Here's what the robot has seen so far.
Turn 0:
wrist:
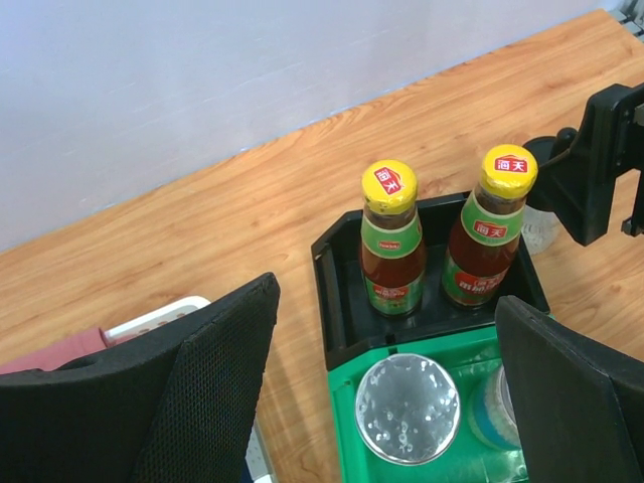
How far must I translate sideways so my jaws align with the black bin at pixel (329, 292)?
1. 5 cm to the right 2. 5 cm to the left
2
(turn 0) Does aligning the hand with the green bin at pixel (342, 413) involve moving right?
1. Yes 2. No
2
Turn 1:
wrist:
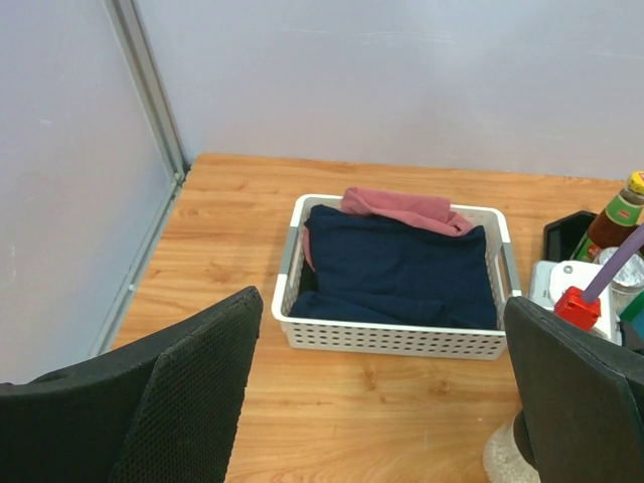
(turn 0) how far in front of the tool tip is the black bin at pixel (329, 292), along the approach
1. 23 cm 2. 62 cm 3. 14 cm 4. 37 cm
3
